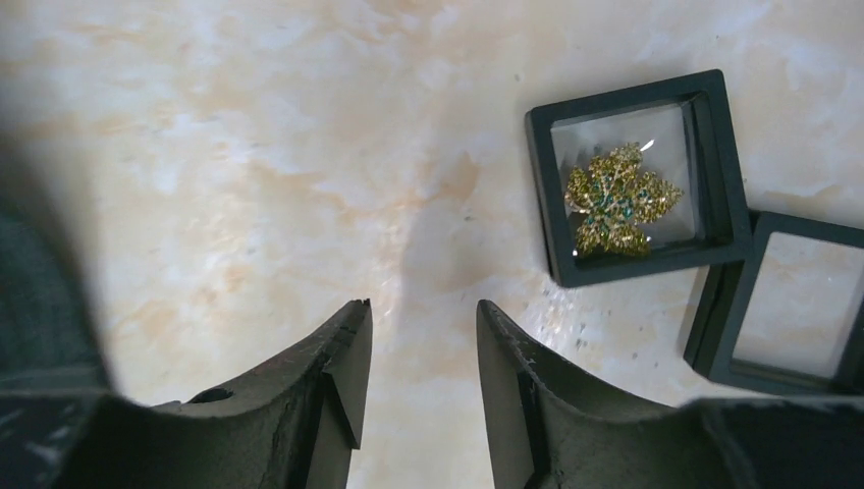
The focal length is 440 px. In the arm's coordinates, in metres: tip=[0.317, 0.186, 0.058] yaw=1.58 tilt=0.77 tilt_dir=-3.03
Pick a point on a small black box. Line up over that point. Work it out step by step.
Small black box: at (667, 114)
Where the gripper would land: (432, 283)
Offset right in the image ≈ 0.095 m
Offset up in the image ≈ 0.072 m
Image right, in the arm's axes = (cos(yaw), sin(yaw)) = (cos(1.58), sin(1.58)) = (-0.009, 1.000)
Image up, in the arm's axes = (-sin(yaw), cos(yaw)) = (-1.000, -0.009)
Move = offset right * image right + offset up * image up = 0.095 * (-0.009, 1.000) + 0.072 * (-1.000, -0.009) = (-0.073, 0.094) m
Target = tip + move = (0.317, 0.186) + (-0.073, 0.094) = (0.244, 0.280) m
Distance to move = sqrt((-0.073)^2 + 0.094^2) = 0.119 m
Already lined up (within 0.02 m)? 0.119 >= 0.02, so no
